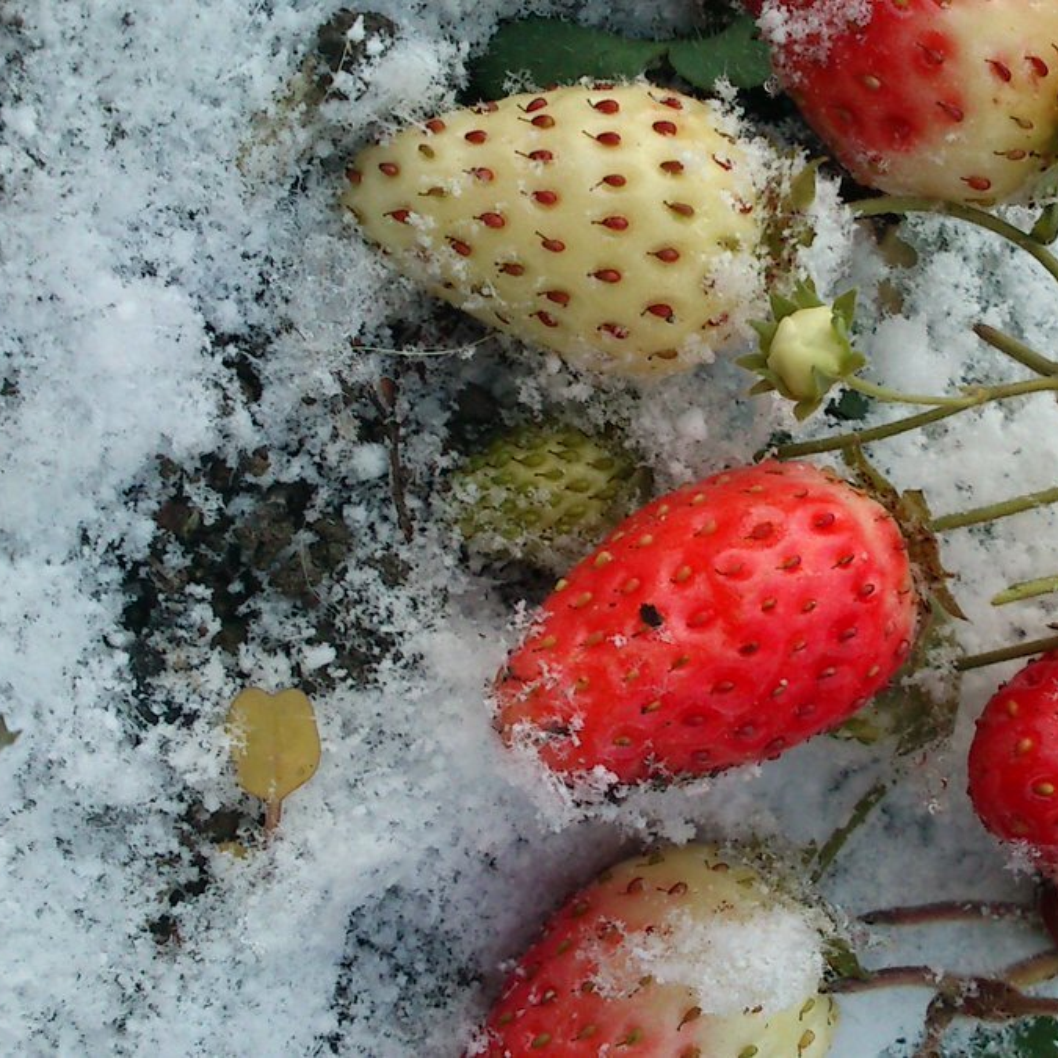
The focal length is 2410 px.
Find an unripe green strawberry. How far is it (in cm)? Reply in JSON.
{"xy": [579, 221], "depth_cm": 20.4}
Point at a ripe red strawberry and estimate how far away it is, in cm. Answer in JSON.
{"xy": [715, 629], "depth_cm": 20.0}
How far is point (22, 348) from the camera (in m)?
0.209
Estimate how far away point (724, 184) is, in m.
0.208
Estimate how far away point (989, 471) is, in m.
0.232
